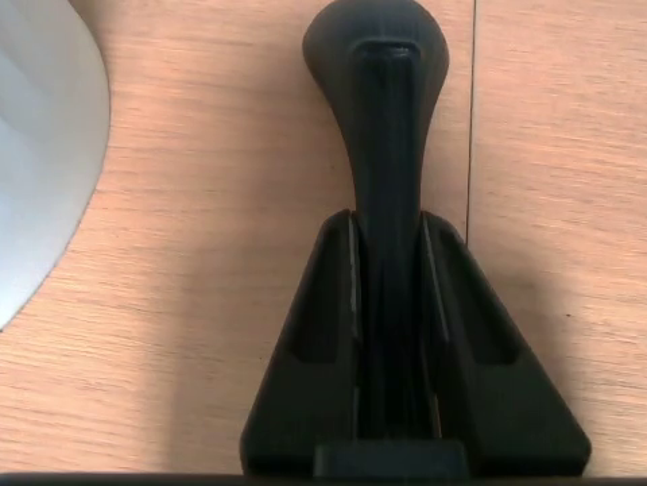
* **3D distance between the surface at (557, 168) and the surface at (197, 339):** 12 cm.
* **camera-to-surface at (197, 339) distance:** 12 cm.
* **camera depth of the surface at (159, 393):** 11 cm.
* **camera depth of the surface at (557, 168):** 13 cm.
* **the surface at (283, 166) depth value:** 13 cm.
* **the surface at (77, 380) depth estimate:** 12 cm.
